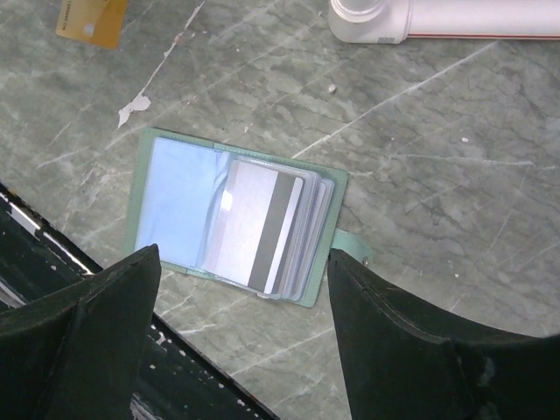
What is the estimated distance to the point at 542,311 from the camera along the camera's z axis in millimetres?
276

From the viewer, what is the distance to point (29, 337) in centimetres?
6.3

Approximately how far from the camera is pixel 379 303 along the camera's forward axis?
92 millimetres

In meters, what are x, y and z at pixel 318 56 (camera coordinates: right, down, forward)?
(0.027, -0.110, 0.273)

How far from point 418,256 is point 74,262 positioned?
0.273 metres

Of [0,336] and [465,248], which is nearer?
[0,336]

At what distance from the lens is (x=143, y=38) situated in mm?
284

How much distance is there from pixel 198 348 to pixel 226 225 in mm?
108

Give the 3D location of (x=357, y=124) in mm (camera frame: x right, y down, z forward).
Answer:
(55, -61, 275)

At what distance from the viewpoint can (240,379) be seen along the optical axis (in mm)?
302

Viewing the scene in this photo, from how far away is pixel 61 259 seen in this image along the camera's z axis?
30.7 centimetres

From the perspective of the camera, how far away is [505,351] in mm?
45

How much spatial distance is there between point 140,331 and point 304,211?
0.161m

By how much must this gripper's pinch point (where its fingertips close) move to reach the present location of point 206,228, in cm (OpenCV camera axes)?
(-4.0, -0.4, 13.6)

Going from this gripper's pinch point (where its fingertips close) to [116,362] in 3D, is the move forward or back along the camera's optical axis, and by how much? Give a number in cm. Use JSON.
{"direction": "back", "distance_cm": 4.7}

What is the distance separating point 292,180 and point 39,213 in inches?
8.53

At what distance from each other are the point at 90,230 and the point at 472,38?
31.8 cm

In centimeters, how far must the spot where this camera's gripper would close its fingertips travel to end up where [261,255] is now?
12.2

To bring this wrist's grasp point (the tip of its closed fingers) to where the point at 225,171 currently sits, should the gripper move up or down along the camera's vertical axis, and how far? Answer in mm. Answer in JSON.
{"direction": "up", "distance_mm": 46}

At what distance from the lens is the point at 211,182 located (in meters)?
0.281

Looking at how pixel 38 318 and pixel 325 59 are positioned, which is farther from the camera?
pixel 325 59

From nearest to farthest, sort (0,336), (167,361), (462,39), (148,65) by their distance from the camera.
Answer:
(0,336), (462,39), (148,65), (167,361)

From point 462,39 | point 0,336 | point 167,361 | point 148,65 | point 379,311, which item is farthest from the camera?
point 167,361

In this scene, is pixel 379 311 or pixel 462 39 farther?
pixel 462 39

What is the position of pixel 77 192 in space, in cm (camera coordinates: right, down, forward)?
(-16.7, -1.5, 30.1)

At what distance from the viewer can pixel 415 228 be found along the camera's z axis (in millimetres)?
279

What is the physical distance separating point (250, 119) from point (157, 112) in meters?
0.073
